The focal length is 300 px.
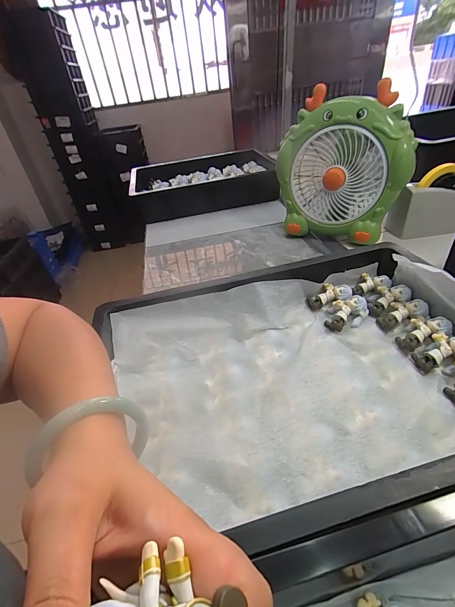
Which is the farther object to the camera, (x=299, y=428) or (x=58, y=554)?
(x=299, y=428)

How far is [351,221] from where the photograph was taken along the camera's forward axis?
60.6cm

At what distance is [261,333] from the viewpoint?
40.9 centimetres

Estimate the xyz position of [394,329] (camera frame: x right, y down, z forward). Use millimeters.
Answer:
(217, 34, 388)

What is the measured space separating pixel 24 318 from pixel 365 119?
58.6 centimetres

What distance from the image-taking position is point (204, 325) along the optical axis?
417 mm

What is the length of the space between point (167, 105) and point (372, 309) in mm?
2351

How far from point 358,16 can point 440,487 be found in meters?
2.517

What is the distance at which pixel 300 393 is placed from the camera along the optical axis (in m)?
0.315

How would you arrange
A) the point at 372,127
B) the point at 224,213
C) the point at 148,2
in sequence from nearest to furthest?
the point at 372,127 → the point at 224,213 → the point at 148,2

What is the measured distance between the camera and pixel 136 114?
2.237 metres

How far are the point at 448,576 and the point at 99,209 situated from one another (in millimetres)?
2597

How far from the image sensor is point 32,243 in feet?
6.229

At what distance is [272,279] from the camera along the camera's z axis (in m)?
0.425

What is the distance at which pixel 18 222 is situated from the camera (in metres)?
1.890

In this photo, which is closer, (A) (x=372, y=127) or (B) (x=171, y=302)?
(B) (x=171, y=302)

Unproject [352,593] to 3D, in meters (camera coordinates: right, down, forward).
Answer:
(0.086, 0.200, 0.207)

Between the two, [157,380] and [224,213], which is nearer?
[157,380]

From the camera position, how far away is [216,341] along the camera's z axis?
40.7 cm

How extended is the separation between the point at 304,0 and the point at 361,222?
6.330 ft

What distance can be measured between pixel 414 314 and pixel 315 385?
6.73 inches

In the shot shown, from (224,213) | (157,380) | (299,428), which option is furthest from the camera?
(224,213)

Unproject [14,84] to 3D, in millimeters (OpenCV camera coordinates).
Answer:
(-1342, -1375, 1879)
